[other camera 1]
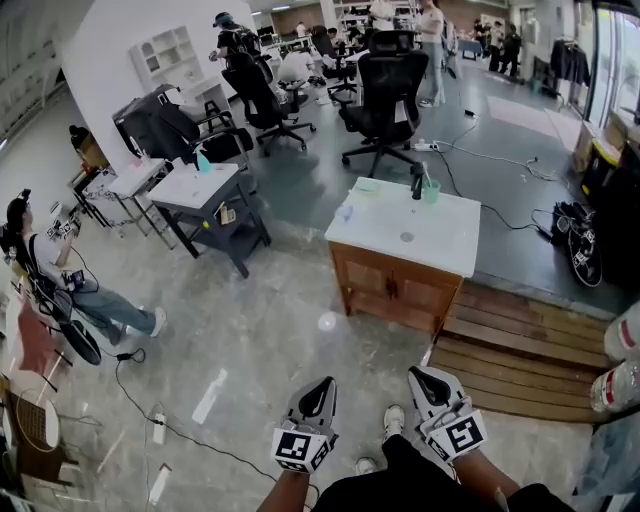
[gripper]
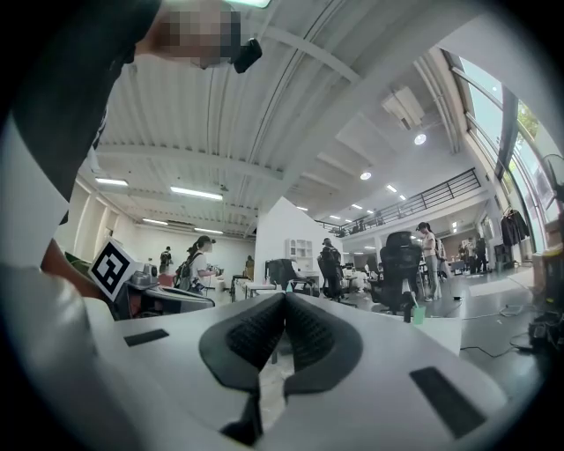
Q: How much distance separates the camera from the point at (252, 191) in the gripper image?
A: 3.16 meters
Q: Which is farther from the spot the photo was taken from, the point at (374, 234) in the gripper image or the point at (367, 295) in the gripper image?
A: the point at (374, 234) in the gripper image
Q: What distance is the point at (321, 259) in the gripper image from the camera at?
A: 2.52 meters
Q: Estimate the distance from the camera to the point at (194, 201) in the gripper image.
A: 3.49 meters
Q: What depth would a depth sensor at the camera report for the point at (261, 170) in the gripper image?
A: 2.33 meters
